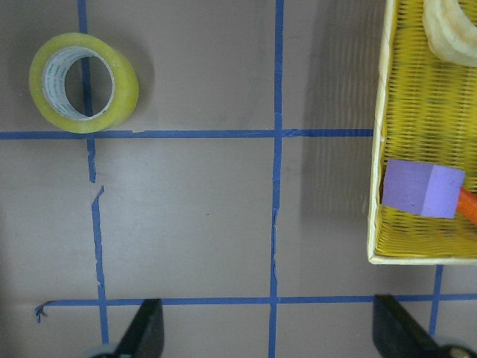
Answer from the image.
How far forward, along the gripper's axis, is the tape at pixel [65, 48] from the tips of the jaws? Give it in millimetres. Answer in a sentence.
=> The gripper's remaining advance to be level with the tape at pixel [65, 48] is 241 mm.
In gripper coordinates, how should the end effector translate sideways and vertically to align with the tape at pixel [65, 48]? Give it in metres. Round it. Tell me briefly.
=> Move 0.21 m left and 0.18 m up.
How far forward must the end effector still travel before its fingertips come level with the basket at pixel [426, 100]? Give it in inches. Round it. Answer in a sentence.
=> The gripper's remaining advance to be level with the basket at pixel [426, 100] is 12 in.
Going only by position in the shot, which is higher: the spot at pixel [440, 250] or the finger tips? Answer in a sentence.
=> In the shot, the spot at pixel [440, 250] appears higher than the finger tips.
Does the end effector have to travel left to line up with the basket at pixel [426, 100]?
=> No
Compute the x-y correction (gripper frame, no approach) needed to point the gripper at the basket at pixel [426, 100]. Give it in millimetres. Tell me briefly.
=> Move the gripper 222 mm right and 129 mm up.
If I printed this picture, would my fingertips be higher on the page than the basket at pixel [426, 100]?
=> No.
